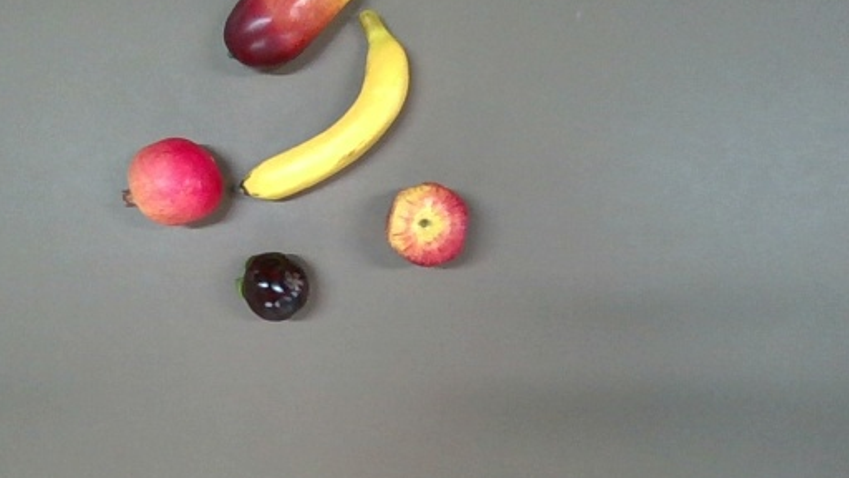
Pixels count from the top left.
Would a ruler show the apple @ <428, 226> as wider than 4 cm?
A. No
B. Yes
B
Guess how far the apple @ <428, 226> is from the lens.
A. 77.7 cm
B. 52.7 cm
B
